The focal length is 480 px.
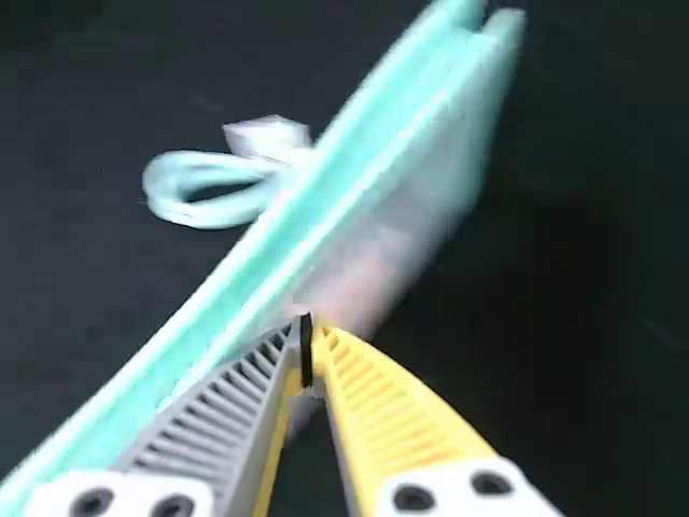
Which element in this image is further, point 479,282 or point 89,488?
point 479,282

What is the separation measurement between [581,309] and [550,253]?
0.03 m

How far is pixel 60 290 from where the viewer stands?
0.29 m

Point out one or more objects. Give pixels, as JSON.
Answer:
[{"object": "white tag", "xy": [264, 135]}, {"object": "pale teal loop strap", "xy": [200, 189]}]

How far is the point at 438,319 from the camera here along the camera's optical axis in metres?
0.23

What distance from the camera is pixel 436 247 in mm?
249

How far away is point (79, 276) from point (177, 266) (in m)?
0.07

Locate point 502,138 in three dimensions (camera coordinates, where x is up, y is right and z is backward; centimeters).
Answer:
(6.7, 8.8, -27.1)

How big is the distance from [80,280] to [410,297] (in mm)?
198

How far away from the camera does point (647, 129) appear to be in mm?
253

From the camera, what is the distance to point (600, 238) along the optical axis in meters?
0.23

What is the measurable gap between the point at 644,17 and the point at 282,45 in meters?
0.23

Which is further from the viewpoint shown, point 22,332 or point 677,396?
point 22,332

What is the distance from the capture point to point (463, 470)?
0.255 feet

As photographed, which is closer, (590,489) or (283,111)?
(590,489)

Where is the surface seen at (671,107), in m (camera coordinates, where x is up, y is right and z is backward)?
(0.079, 0.172, -0.256)

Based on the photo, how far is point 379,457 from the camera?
0.281ft

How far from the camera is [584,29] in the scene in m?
0.29
